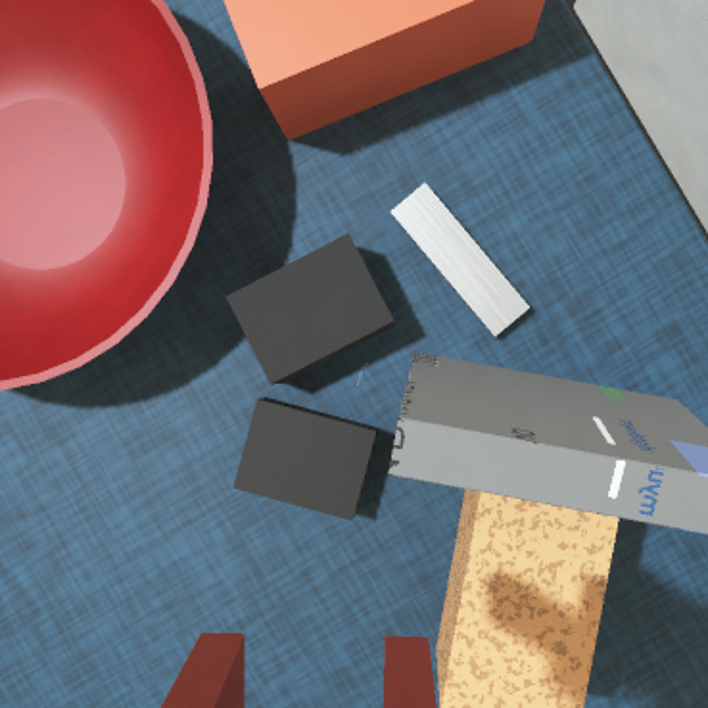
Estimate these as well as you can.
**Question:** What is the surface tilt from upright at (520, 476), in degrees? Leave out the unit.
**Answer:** 77

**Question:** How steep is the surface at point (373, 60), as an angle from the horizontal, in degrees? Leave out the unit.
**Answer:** 90

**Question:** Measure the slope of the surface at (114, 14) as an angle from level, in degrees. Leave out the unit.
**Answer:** 56

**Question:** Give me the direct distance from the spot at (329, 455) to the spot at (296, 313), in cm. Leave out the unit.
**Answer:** 5.4

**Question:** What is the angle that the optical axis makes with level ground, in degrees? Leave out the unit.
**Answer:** 85

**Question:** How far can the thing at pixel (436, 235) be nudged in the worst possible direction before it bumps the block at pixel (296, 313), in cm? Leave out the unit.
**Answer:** 1.8

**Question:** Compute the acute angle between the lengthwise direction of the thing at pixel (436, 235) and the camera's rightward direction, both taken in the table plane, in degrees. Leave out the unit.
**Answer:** 50

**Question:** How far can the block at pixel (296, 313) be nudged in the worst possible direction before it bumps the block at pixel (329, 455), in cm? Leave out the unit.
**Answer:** 0.7

